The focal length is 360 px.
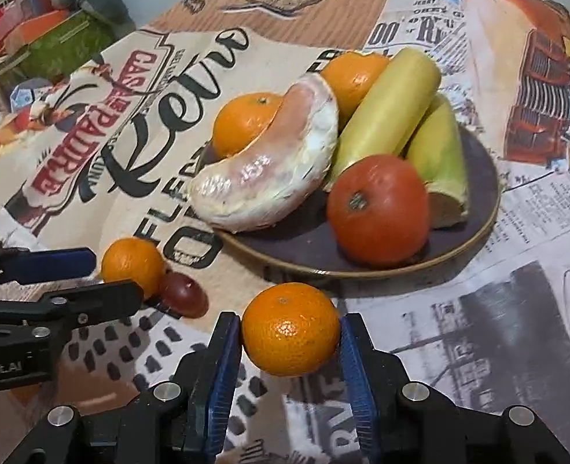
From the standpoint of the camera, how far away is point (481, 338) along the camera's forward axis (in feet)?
0.486

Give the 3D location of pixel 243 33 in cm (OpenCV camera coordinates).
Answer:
(-5.0, -23.6, 38.0)

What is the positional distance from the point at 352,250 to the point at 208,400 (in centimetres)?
9.8

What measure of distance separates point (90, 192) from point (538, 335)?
12.82 inches

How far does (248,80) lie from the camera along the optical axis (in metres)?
0.346

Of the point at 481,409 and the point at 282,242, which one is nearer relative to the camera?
the point at 481,409

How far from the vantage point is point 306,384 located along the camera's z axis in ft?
0.484

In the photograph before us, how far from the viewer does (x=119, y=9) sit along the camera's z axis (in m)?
1.199

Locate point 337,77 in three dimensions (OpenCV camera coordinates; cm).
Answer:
(3.6, -10.8, 23.3)

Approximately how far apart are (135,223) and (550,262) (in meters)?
0.262

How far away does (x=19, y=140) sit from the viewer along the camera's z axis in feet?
0.981

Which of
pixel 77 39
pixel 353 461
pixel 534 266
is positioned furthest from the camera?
pixel 77 39

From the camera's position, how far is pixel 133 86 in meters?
0.382

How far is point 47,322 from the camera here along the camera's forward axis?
11.5 cm

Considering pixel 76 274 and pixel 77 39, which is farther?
pixel 77 39

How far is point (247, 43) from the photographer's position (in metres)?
0.376

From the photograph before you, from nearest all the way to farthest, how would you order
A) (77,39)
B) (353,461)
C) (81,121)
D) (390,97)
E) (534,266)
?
(353,461) → (534,266) → (390,97) → (81,121) → (77,39)

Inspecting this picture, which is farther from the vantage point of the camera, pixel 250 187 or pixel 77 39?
pixel 77 39

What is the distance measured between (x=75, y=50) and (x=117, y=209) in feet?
4.586

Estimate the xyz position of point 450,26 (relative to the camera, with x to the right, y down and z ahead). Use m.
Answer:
(0.190, -0.236, 0.331)

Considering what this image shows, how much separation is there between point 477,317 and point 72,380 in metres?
0.216

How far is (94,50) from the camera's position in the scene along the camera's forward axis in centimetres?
126.3

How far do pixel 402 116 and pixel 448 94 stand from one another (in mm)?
120
